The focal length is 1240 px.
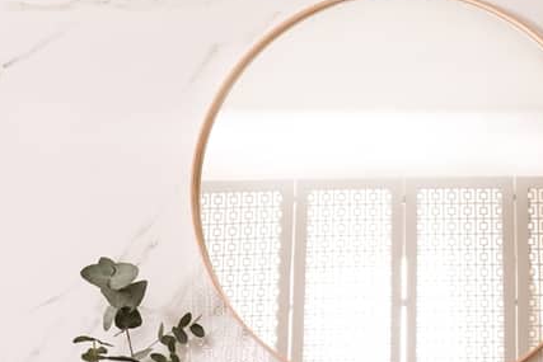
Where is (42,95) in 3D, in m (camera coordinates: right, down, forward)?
(-0.40, -0.15, 2.26)

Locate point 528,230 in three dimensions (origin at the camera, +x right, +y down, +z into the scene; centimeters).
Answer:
(44, 8, 209)

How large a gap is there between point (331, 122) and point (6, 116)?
575mm

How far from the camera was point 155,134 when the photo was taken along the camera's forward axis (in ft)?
7.29

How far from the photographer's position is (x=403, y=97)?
2.15 meters

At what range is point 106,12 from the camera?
2.28 m

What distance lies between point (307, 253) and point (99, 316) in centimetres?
37

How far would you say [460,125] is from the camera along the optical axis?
2.13 metres

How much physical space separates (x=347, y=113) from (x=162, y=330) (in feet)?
1.61

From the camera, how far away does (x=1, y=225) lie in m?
2.22

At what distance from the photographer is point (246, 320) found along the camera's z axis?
2.12 metres

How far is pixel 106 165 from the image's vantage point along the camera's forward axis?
7.29ft

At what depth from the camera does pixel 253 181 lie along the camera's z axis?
2.17 m

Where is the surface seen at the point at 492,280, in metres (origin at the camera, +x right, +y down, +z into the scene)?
(0.38, 0.17, 2.09)

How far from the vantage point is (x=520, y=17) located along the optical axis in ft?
7.15

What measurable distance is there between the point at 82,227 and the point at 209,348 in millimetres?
309

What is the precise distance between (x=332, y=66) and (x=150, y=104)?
1.08 feet

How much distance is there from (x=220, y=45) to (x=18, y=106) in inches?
14.7
